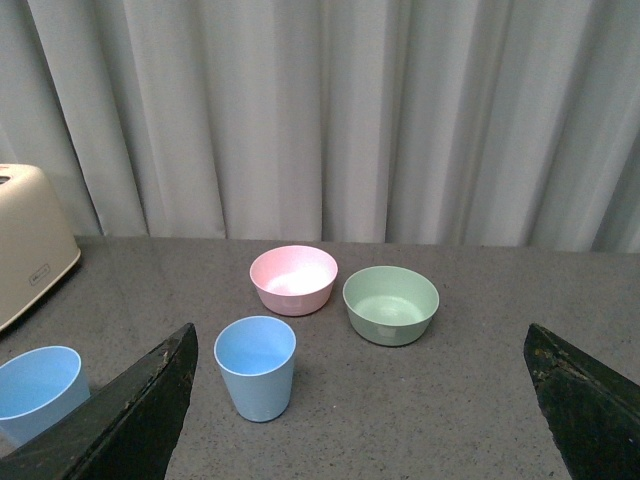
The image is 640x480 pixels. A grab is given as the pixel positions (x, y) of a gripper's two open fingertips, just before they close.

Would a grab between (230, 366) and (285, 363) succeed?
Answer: No

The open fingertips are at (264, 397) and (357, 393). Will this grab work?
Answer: No

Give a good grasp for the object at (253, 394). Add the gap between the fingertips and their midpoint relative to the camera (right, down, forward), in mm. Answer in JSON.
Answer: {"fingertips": [[211, 372], [303, 357]], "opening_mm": 90, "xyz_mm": [-61, 118, 390]}

